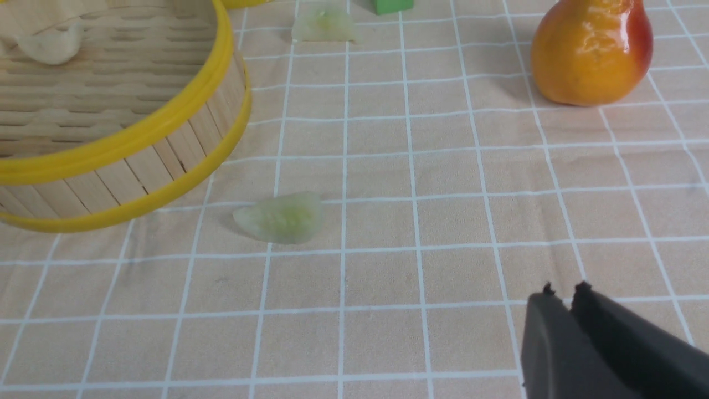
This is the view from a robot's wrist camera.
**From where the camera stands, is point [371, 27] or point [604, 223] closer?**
Point [604, 223].

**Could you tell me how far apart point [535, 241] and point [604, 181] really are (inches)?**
Around 2.8 inches.

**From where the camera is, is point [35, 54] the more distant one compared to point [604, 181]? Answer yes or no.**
Yes.

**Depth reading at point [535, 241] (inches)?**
Around 12.8 inches.

